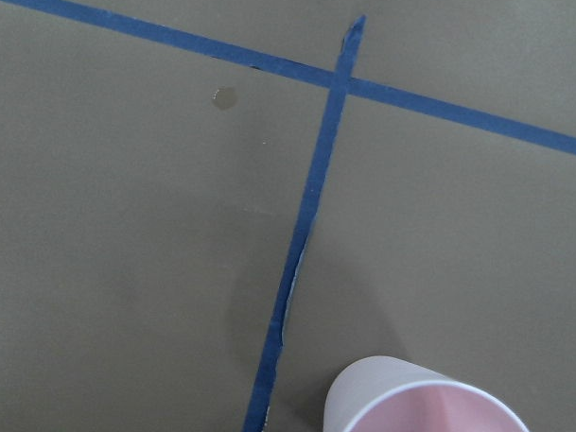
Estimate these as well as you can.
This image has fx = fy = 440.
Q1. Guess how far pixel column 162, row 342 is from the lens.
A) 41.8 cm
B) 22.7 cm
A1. B

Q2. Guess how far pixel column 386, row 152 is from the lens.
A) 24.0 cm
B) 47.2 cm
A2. A

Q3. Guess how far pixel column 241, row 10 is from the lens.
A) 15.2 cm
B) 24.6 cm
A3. B

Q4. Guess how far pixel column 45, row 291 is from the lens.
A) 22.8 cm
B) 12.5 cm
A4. A

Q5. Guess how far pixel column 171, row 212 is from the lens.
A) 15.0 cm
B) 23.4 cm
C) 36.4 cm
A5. B

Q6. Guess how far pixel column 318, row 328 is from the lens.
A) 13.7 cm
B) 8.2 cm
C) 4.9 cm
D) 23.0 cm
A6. D

